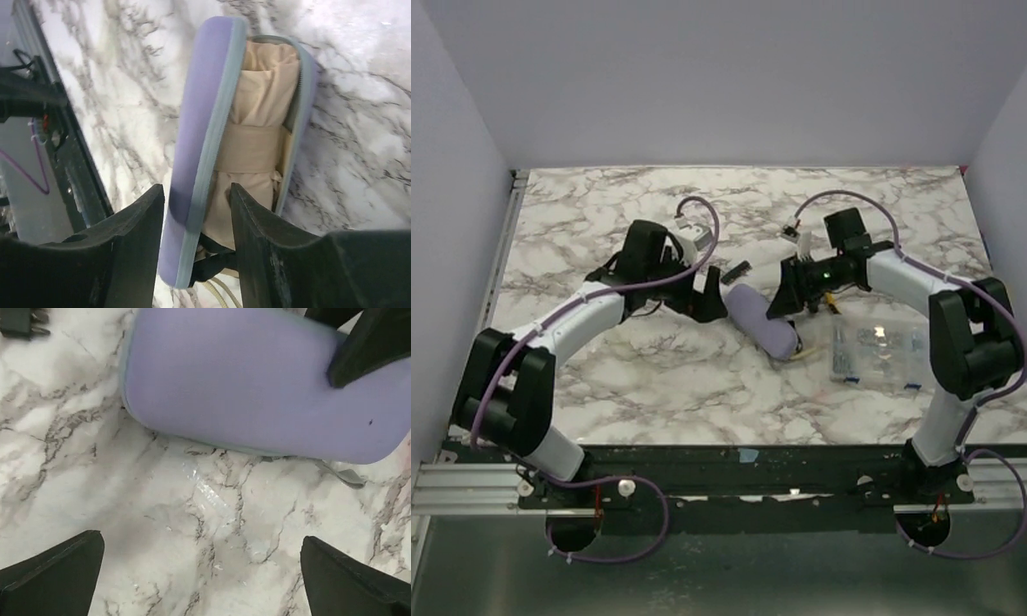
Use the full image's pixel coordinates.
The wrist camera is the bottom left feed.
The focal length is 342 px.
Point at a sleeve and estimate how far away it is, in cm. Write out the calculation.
Location: (263, 384)
Endpoints: (256, 450), (290, 313)
Apparent span = sqrt((290 - 256)^2 + (450 - 313)^2) = 141 px
Physical span: about 7.0 cm
Depth = focal length * physical span / apparent span = 342 * 7.0 / 141 = 17.0 cm
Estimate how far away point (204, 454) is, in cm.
23.2
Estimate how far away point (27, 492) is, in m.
0.190
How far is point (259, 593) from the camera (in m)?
0.256
